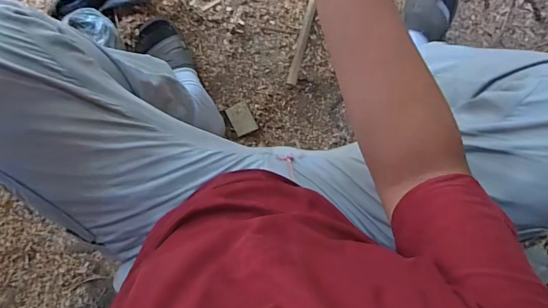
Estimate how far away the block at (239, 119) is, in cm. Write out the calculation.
Edge pixels: (234, 104), (249, 133)
Physical span ≈ 7.4 cm
Apparent span = √((249 - 234)² + (133 - 104)²) = 33 px
Focal length ≈ 370 px
Distance from the camera = focal length · physical span / apparent span = 370 · 7.4 / 33 = 83.0 cm
